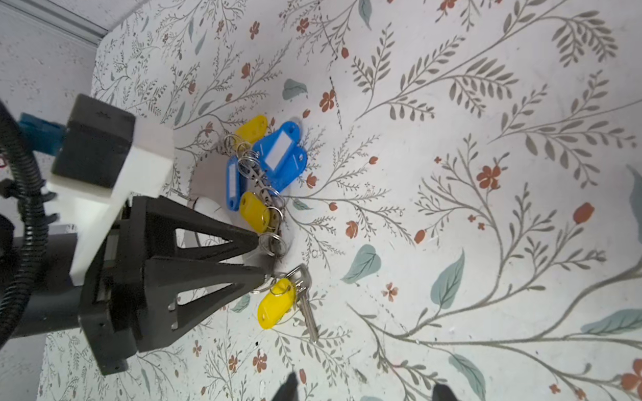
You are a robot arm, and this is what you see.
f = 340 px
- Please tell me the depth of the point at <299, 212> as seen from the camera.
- ~276 millimetres
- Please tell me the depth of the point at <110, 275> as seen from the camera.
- ~209 millimetres
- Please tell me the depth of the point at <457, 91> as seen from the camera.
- ~199 millimetres
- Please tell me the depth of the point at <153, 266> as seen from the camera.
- ~217 millimetres
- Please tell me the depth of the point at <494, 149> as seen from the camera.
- ~178 millimetres
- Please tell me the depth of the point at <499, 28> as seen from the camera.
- ~186 millimetres
